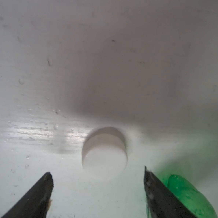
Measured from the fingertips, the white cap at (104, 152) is 2cm away.
